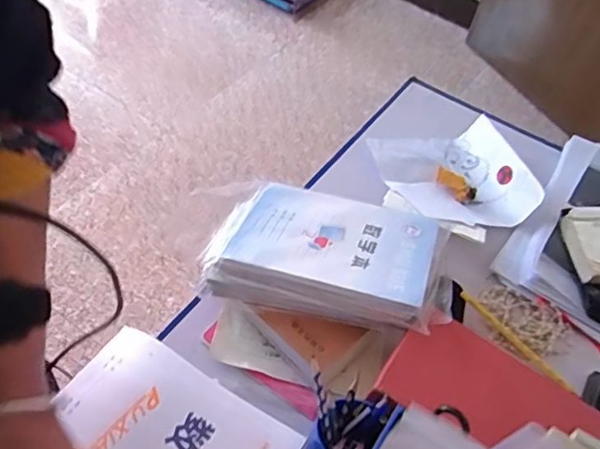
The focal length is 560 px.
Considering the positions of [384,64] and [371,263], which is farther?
[384,64]

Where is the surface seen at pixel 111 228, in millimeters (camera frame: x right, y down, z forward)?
(-445, 10, 1341)

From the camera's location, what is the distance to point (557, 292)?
25.84 inches

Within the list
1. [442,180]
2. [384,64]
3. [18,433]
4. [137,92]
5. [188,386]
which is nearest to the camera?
[18,433]

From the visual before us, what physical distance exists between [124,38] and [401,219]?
141.5 cm

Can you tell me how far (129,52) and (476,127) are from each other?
1.25 m

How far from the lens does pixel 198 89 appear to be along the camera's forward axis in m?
1.69

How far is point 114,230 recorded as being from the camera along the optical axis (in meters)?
1.34

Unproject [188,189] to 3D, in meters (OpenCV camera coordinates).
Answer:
(-0.285, -0.091, 1.450)

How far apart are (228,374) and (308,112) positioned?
1.19 m

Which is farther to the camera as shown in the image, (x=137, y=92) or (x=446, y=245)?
(x=137, y=92)

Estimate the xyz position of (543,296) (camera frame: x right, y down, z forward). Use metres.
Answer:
(0.286, 0.084, 0.658)

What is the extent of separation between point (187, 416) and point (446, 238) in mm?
348

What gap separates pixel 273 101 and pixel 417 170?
971 millimetres

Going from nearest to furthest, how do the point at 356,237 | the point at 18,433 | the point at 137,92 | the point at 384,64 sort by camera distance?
the point at 18,433 < the point at 356,237 < the point at 137,92 < the point at 384,64

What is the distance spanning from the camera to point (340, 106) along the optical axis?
5.476ft

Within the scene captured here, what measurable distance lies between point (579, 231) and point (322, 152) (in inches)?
37.03

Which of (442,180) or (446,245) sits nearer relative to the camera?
(446,245)

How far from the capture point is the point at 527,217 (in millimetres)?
752

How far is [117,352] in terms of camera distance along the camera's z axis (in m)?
0.58

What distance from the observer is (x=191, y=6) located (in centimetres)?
187.8

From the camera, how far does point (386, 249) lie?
0.60 metres

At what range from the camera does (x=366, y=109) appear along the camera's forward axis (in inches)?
66.42
